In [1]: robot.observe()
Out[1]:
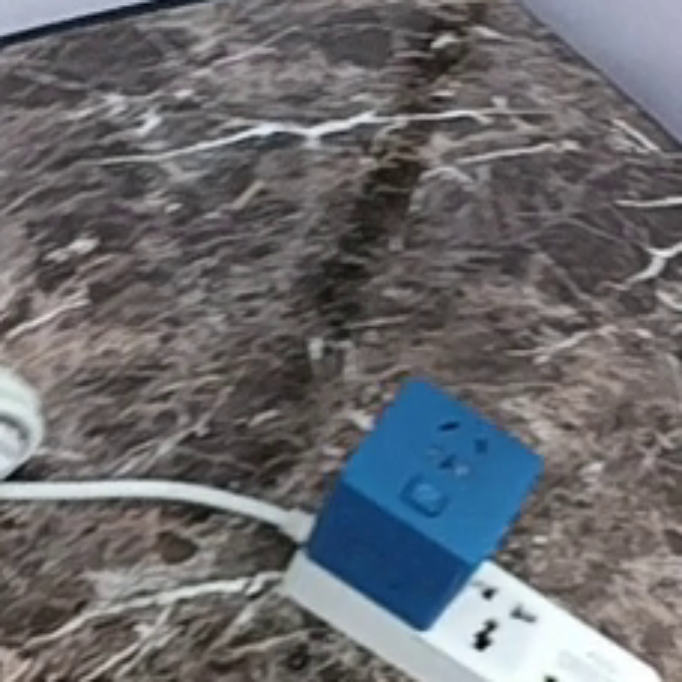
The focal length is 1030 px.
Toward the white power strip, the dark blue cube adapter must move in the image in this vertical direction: down.
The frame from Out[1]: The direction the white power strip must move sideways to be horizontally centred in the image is left.
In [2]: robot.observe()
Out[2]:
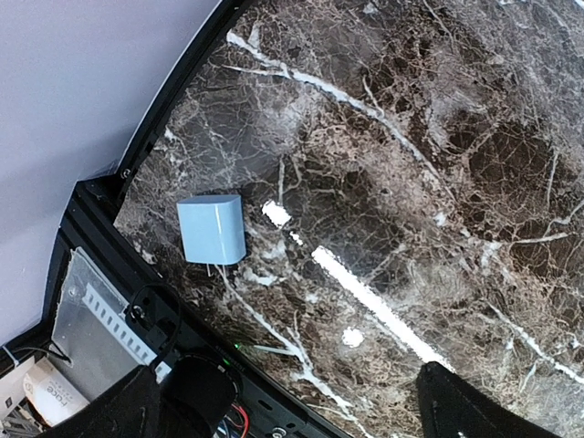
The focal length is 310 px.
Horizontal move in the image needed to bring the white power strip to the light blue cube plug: right.
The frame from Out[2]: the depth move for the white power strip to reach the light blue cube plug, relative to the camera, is closer
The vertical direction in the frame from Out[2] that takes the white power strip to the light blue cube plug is up.
